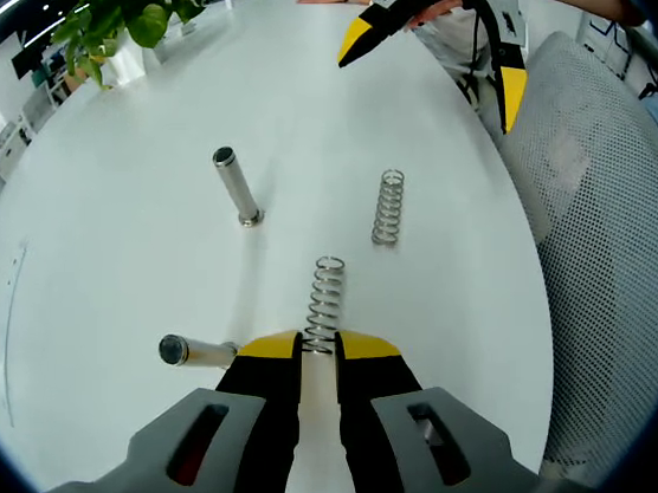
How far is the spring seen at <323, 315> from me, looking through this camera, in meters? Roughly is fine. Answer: 0.13
